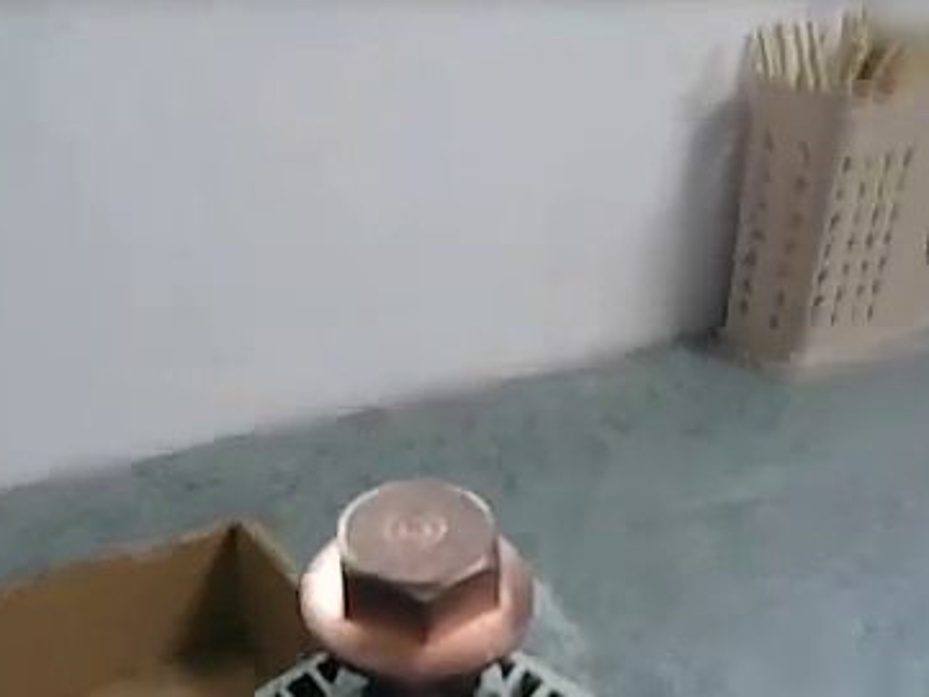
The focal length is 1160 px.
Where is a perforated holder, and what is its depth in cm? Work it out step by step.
Pixel: (860, 183)
Opposite edges: (853, 356), (872, 102)
Size in pixels = √((872 − 853)² + (356 − 102)²) = 255 px
Actual size ≈ 14.5 cm
Depth = focal length × actual size / size in pixels = 1160 × 14.5 / 255 = 66.0 cm
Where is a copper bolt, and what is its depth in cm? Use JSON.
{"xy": [415, 582], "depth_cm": 9.5}
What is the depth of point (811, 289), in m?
0.640
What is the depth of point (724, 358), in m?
0.661
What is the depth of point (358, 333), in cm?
55.5
